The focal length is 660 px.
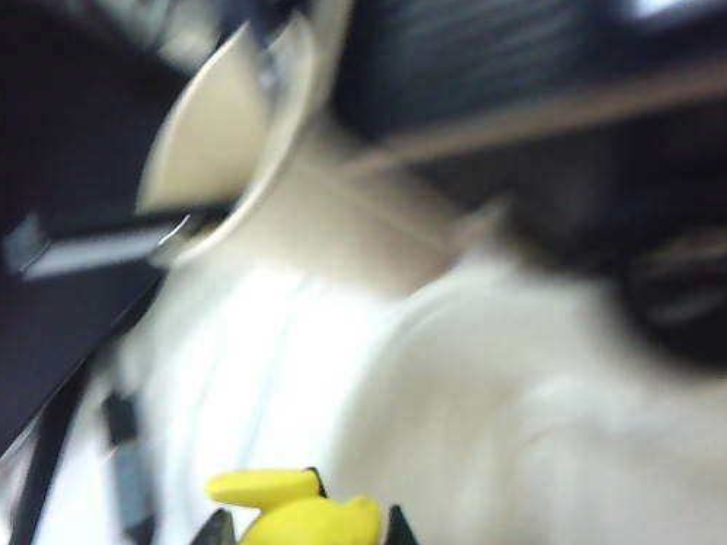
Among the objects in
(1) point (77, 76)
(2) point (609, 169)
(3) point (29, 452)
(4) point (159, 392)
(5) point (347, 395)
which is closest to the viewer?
(2) point (609, 169)

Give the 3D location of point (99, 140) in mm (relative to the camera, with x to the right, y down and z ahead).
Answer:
(-98, -49, 248)

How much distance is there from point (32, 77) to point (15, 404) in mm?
212

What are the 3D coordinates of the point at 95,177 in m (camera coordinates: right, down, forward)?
(-0.104, -0.037, 0.261)

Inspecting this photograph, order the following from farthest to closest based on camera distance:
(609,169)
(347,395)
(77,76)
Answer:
(347,395) → (77,76) → (609,169)

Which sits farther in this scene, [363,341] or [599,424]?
[363,341]

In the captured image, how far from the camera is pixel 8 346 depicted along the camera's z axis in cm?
32.5

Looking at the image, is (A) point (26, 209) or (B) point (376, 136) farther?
(A) point (26, 209)

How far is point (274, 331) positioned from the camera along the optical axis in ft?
1.020

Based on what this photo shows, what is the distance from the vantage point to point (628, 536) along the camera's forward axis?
162mm

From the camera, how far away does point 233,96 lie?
0.696 feet

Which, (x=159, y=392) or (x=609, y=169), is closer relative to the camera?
(x=609, y=169)

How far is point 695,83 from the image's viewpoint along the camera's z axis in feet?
0.265

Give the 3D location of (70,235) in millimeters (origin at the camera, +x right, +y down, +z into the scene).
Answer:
(-83, -11, 190)

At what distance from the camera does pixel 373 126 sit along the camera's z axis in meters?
0.117

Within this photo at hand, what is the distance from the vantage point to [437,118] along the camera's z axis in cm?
10.6

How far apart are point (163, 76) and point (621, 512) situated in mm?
198

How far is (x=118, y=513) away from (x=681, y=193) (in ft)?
1.013

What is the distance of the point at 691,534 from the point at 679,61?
0.120m

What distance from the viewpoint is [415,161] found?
0.118 m

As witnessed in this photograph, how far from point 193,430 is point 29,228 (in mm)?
170

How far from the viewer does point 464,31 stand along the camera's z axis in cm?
10.6

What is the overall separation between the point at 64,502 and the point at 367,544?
382 millimetres
